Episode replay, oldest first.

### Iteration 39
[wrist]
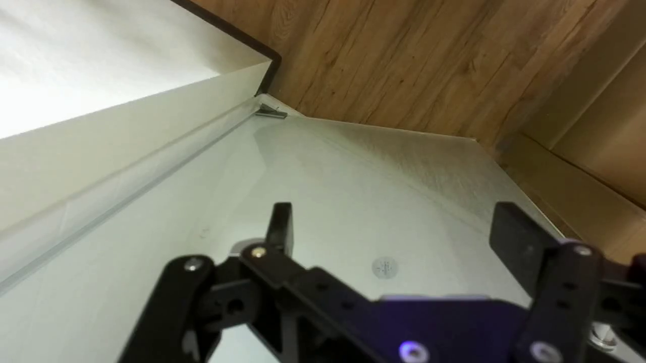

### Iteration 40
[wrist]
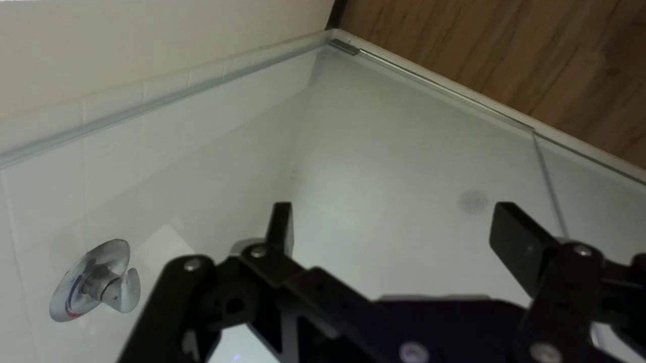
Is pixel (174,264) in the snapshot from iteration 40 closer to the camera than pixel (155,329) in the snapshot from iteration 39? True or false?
false
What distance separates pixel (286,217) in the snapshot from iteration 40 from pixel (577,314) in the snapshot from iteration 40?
roughly 9.4 cm
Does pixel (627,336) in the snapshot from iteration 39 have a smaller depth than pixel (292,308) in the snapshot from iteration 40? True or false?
false
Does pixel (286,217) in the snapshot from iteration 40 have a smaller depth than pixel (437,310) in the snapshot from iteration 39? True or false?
false
